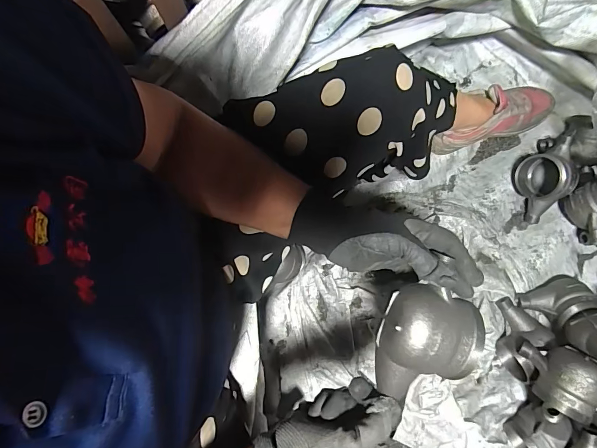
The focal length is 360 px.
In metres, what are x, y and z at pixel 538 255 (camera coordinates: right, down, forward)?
(0.449, 0.058, 0.648)

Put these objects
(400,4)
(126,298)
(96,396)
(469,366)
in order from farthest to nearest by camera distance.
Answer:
1. (400,4)
2. (469,366)
3. (126,298)
4. (96,396)

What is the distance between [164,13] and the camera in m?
0.533

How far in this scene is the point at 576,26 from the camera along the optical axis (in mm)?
556

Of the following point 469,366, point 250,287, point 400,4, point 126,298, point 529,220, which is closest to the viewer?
point 126,298

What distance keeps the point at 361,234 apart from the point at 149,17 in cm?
47.5

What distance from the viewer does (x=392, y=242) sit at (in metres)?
0.313

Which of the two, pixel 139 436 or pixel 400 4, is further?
pixel 400 4

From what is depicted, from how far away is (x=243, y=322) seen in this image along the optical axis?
50.2 cm

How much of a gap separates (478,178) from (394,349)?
1.697 feet

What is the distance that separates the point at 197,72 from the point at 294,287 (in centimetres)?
37.7

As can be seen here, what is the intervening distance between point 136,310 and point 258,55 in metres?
0.435

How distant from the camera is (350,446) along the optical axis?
0.307m

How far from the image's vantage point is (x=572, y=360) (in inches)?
19.37

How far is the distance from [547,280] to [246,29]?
0.670 metres

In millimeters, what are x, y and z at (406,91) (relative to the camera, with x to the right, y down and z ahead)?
(104, -126, 340)

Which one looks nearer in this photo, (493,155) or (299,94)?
(299,94)

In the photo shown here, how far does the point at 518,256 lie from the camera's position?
2.149ft

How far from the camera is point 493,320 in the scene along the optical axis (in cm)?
60.6

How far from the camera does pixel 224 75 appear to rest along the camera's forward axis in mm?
529

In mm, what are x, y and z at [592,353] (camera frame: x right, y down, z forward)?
(437, 193, 510)

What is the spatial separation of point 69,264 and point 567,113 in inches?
34.80

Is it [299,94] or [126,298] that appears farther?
[299,94]
